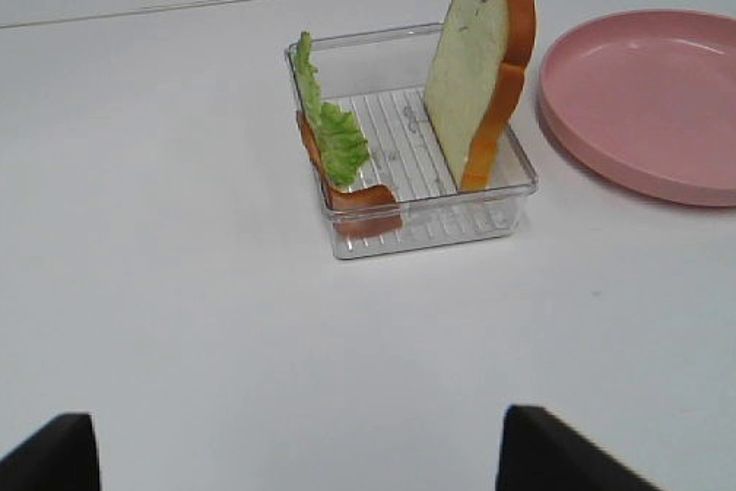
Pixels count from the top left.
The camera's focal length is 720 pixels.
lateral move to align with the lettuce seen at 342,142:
Right: 4.2 centimeters
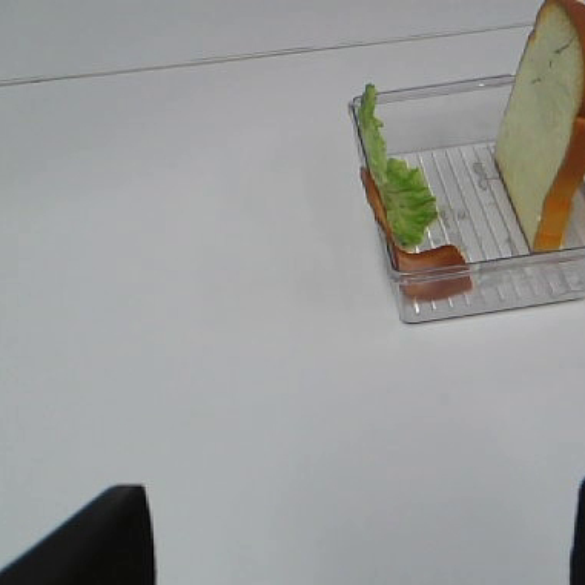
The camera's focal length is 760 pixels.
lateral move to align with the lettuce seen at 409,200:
Right: 4.2 centimeters
